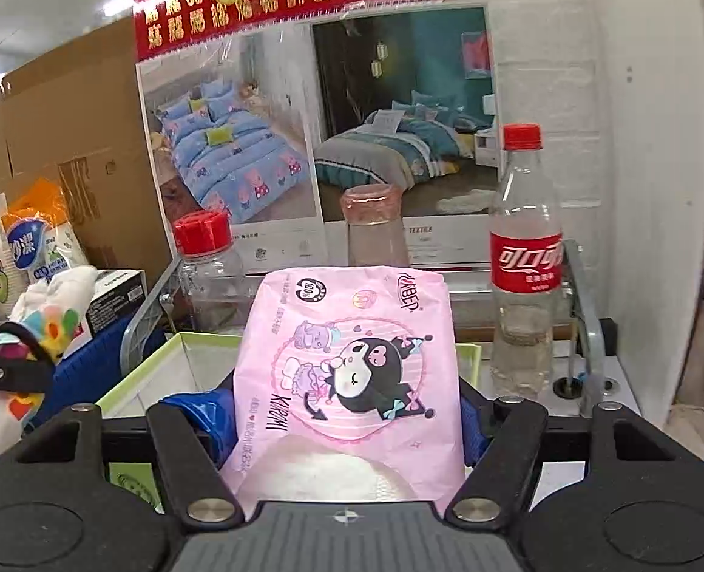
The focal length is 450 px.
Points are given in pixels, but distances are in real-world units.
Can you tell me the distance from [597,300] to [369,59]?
360 millimetres

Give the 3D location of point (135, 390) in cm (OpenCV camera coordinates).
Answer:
(-18.1, 8.9, 34.3)

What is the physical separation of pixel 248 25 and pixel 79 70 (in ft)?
0.878

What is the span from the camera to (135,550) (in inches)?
1.78

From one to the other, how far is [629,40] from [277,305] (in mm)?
369

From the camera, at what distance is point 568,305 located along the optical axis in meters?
0.334

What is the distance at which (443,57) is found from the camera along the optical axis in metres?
0.401

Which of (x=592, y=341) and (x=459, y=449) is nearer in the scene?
(x=459, y=449)

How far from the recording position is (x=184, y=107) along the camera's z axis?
1.530 ft

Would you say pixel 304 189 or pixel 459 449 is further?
pixel 304 189

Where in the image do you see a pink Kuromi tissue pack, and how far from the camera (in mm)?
(345, 357), 120 mm

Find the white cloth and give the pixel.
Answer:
[54,302]

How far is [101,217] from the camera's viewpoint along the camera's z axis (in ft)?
1.858

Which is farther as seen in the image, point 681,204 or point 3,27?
point 3,27

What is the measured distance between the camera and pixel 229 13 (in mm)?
419

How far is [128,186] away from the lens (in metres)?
0.537

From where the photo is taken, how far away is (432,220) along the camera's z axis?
1.556 ft

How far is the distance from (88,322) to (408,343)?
42.2cm

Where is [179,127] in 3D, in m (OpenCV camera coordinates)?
(-0.200, -0.182, 0.476)
